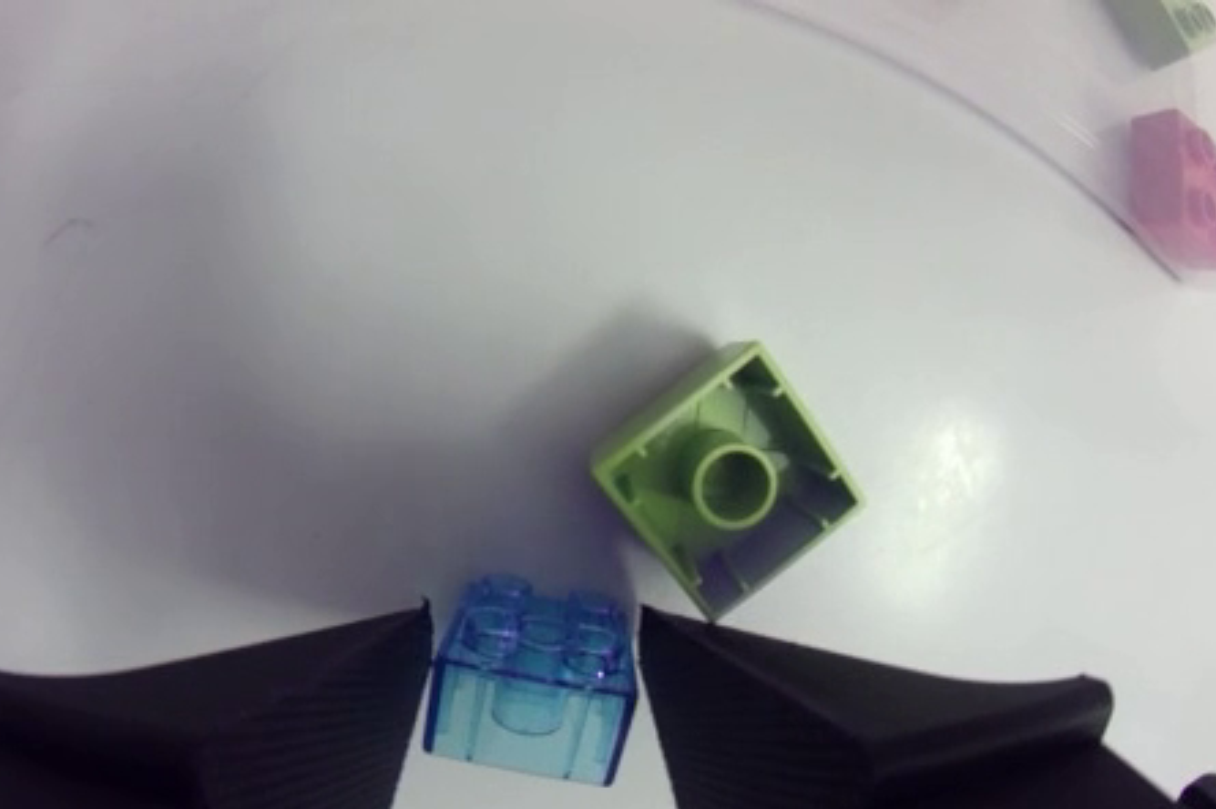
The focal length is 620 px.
Any idea how far the translucent blue duplo brick near (534, 695) is from the light green brick near (728, 479), in mm? Say it as you would aloud. fifty-one millimetres
Is the translucent blue duplo brick near (534, 695) more than 20 millimetres in width? yes
How far does the translucent blue duplo brick near (534, 695) lie from the point of view of this shot, in mm? Say it as you would aloud. one hundred five millimetres
